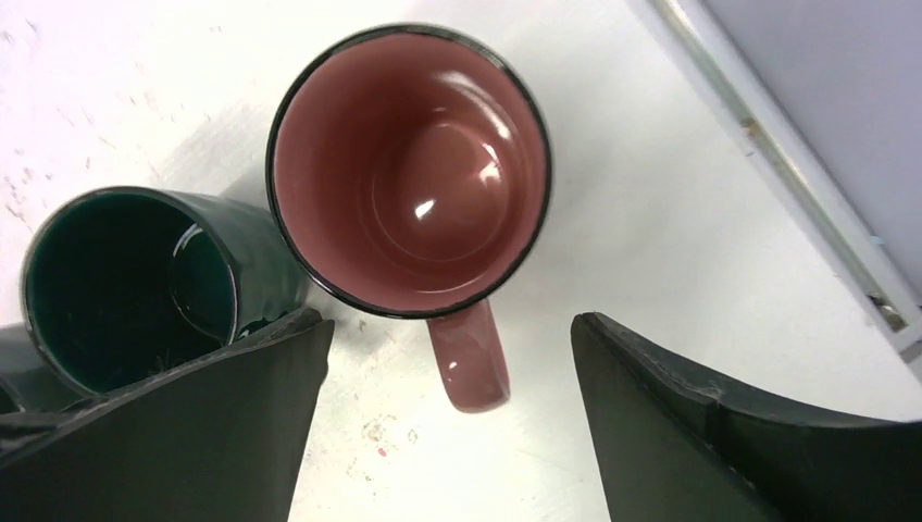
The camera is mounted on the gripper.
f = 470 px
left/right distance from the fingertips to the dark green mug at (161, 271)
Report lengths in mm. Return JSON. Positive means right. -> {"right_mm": -154}
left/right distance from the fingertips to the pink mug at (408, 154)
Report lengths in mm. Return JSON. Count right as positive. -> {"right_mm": -23}
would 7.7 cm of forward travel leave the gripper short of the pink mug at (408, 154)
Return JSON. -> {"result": true}
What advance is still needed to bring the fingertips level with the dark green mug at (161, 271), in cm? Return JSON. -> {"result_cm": 7.3}
